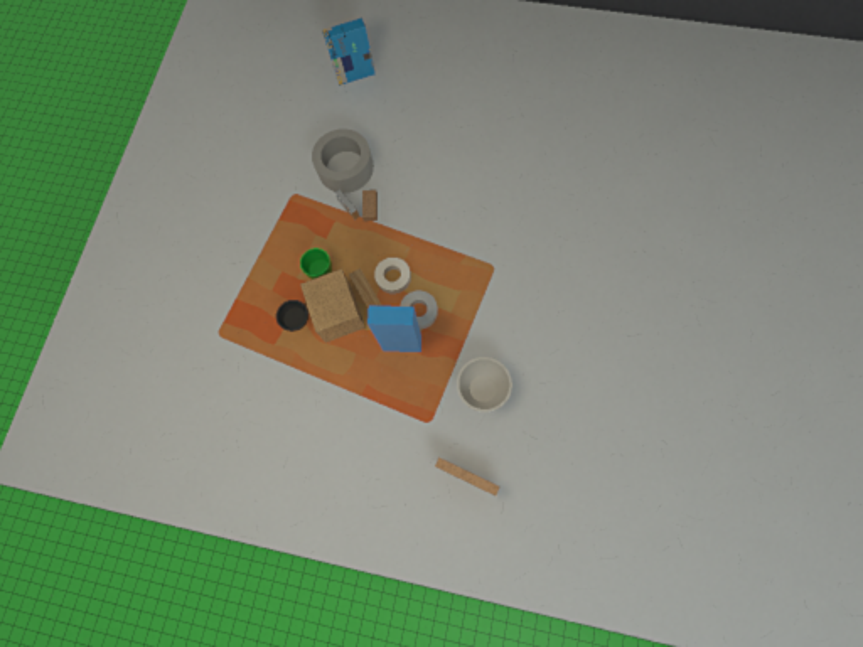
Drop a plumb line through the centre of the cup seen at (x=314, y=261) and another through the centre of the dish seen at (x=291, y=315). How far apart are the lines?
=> 0.101 m
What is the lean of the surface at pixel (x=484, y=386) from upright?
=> 89 deg
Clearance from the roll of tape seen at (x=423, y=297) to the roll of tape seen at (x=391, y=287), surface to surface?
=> 0.017 m
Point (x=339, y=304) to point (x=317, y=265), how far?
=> 0.135 m
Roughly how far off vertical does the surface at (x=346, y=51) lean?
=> 0 deg
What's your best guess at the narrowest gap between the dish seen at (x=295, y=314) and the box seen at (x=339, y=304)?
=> 0.009 m
